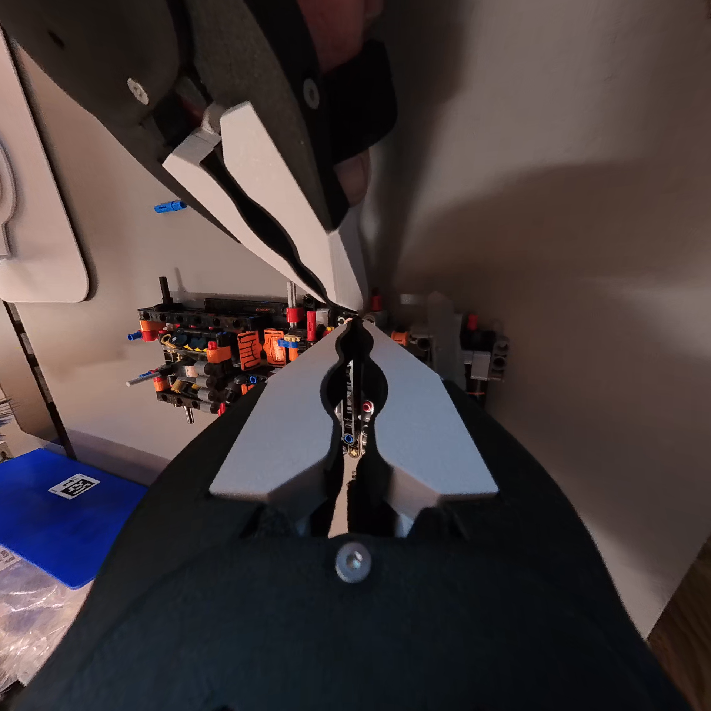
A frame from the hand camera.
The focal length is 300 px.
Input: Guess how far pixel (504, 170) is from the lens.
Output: Around 135 millimetres
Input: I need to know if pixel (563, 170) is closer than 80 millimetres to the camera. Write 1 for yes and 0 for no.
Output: 0
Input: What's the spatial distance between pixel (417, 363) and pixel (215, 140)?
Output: Around 106 millimetres
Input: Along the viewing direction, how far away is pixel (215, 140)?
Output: Around 106 millimetres
